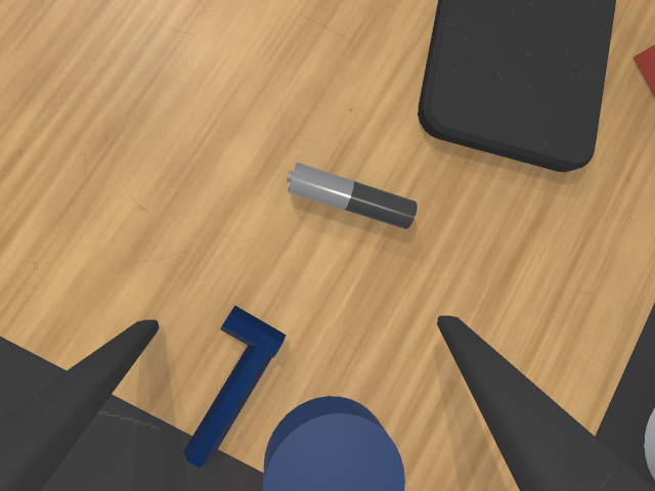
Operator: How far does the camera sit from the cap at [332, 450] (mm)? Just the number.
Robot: 110
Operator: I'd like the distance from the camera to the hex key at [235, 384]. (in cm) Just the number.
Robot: 11.4
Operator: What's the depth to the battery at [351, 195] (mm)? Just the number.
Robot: 121
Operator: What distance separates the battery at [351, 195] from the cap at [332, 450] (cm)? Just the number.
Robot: 8.0
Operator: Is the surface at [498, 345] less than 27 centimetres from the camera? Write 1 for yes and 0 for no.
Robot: 1
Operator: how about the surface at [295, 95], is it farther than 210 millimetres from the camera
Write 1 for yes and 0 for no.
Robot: 0
